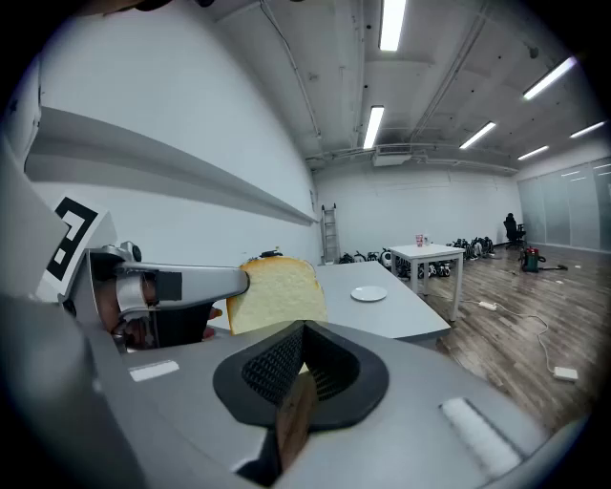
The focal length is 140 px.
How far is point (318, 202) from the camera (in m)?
4.09
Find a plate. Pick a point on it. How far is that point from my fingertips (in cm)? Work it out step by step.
Where the fingertips would meet: pixel (297, 312), depth ≈ 10.7 cm
Plate: pixel (369, 295), depth ≈ 55.9 cm
Forward = object depth − fingertip depth = 55.9 − 10.7 = 45.2 cm
Right of the fingertips ≈ 27.3 cm
Down from the fingertips ≈ 15.9 cm
Straight-line distance = √(forward² + right² + down²) = √(45.2² + 27.3² + 15.9²) = 55.1 cm
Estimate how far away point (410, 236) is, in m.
3.39
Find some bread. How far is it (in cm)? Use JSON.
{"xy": [275, 295], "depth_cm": 11.4}
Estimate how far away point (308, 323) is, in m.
0.10
